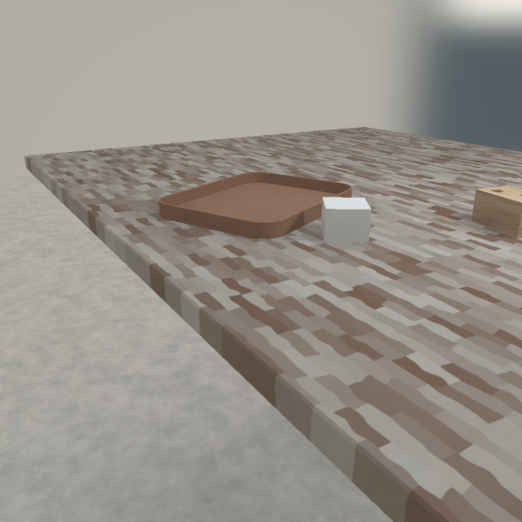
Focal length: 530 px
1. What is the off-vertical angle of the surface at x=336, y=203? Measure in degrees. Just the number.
90
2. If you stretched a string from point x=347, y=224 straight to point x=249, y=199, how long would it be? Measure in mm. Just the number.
223
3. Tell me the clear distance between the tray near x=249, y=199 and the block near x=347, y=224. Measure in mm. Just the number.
23
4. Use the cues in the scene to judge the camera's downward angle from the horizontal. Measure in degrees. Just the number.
21
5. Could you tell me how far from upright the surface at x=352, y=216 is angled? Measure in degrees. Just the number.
0
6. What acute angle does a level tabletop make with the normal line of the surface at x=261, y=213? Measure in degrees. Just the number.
90
